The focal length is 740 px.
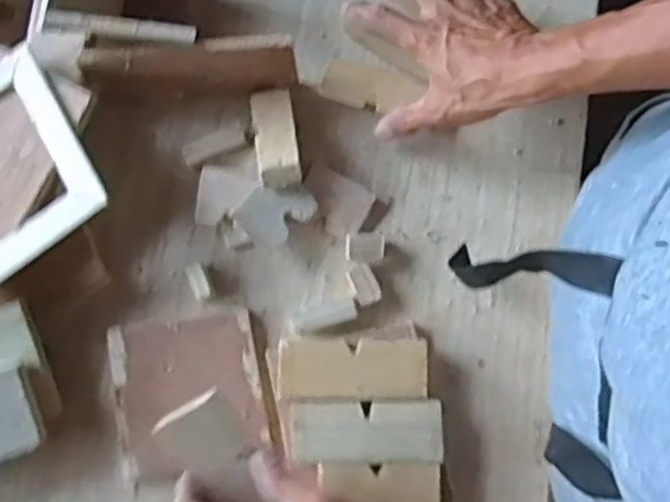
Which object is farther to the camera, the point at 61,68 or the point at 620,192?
the point at 61,68

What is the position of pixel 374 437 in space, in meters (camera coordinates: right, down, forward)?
(0.029, 0.133, 0.547)

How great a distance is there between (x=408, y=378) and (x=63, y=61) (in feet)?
1.16

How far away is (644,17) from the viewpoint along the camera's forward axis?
1.380 feet

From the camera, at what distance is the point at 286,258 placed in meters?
0.58

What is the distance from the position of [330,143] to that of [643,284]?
12.46 inches

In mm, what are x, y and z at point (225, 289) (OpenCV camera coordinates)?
(-86, 29, 593)

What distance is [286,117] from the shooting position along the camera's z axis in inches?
22.91

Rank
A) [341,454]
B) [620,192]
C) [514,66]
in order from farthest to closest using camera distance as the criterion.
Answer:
[341,454], [514,66], [620,192]

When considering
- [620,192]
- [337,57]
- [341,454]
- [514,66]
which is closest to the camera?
[620,192]

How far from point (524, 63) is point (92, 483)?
0.44 metres

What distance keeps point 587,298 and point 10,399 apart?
40.3 centimetres

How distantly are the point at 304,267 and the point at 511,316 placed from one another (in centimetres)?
16.4

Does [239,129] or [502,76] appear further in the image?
[239,129]

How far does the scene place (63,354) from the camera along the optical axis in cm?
57.6

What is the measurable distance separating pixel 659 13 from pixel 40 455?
531mm

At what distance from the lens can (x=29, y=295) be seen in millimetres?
562

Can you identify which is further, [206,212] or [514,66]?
[206,212]

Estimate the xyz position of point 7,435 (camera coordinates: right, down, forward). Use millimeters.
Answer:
(-232, 129, 545)

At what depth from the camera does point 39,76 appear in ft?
1.82

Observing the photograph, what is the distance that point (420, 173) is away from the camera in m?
0.60

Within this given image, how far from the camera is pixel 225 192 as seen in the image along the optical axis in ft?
1.89

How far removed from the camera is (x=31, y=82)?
0.56 m
